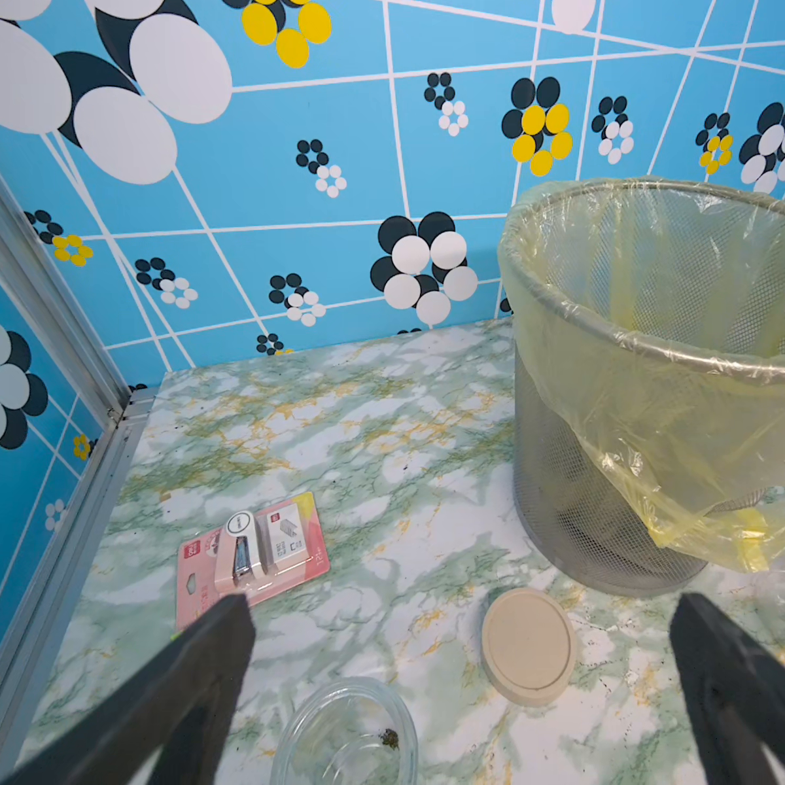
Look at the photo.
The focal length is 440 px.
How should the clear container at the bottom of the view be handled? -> Grip it gently and keep it steady, since it may crack or tip over.
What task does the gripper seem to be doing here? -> It seems to be getting ready to pick up or tidy the items on the table, though nothing is held yet.
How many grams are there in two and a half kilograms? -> There are 2,500 grams in two and a half kilograms.
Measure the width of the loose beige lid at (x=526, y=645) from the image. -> Approximately 0.080 m
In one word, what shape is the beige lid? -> Round
